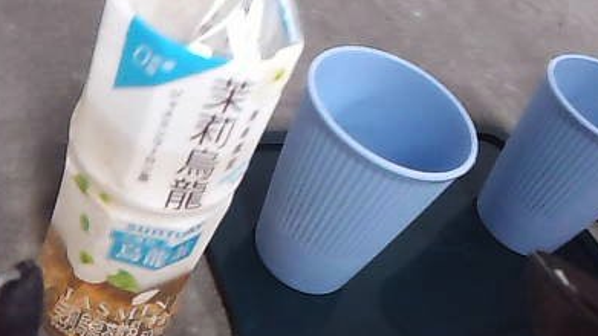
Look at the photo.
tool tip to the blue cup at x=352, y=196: 18 centimetres.
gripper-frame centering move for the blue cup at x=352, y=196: 3 centimetres right, then 7 centimetres down.
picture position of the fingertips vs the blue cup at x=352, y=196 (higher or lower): Lower.
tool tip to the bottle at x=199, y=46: 9 centimetres.
